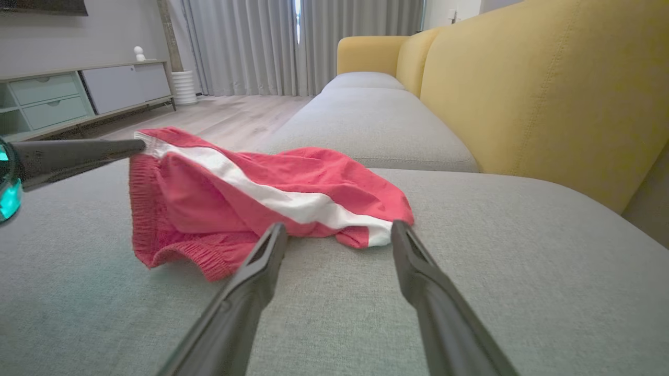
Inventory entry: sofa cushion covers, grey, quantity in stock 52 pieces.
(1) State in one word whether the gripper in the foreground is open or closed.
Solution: Open
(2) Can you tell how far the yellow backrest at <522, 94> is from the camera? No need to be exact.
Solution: ~499 mm
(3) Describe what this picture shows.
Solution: A red and white garment lies on a grey sofa with a yellow backrest, with gripper fingers in front and a living room behind.
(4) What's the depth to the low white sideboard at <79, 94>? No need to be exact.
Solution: ~1759 mm
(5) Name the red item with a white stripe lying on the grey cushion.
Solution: A piece of clothing
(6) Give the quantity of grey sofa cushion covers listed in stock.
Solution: The listed quantity in stock is 52 pieces.
